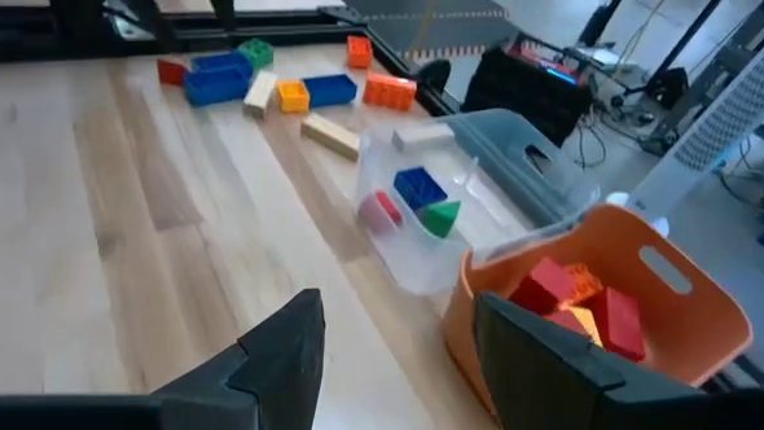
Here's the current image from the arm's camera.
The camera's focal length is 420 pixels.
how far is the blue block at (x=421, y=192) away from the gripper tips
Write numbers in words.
Thirty-one centimetres.
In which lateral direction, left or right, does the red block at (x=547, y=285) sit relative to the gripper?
Right.
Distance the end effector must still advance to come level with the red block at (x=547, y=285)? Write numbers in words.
Eighteen centimetres.
